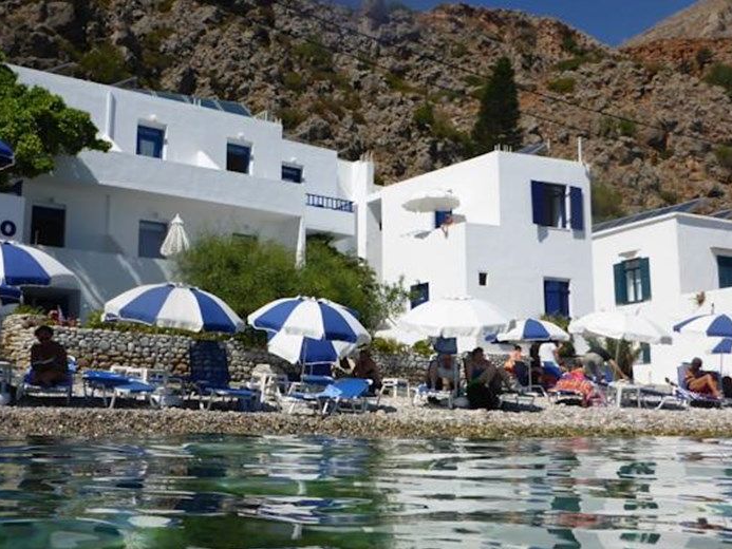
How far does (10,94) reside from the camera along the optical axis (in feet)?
78.2

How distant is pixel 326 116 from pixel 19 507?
57732 millimetres

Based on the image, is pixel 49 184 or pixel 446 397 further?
pixel 49 184

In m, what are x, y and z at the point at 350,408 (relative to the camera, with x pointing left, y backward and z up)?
(0.27, -15.45, -2.27)

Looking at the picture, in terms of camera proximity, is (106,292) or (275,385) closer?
(275,385)

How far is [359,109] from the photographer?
6556 centimetres

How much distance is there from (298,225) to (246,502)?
2293 centimetres

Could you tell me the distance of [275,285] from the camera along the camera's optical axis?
22.7m

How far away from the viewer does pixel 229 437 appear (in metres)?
10.5

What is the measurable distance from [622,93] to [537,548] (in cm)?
8060

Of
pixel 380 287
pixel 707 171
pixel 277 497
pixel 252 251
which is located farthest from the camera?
pixel 707 171

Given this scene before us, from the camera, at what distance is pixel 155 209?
1030 inches

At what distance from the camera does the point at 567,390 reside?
17485mm

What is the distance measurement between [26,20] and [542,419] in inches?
2093

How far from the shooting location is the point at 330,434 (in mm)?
11729

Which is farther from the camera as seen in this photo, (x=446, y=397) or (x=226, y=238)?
(x=226, y=238)

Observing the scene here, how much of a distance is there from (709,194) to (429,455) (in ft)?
208

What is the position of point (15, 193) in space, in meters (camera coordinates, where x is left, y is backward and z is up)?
(9.22, -23.75, 2.12)

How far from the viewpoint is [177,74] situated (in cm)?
5975

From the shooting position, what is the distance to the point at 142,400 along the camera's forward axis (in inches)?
563

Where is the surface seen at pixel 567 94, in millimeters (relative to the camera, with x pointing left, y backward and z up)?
(-17612, -79662, 15725)

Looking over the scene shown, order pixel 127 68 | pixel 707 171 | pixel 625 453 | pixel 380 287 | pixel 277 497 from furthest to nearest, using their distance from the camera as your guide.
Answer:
pixel 707 171
pixel 127 68
pixel 380 287
pixel 625 453
pixel 277 497

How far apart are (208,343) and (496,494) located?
8866 mm
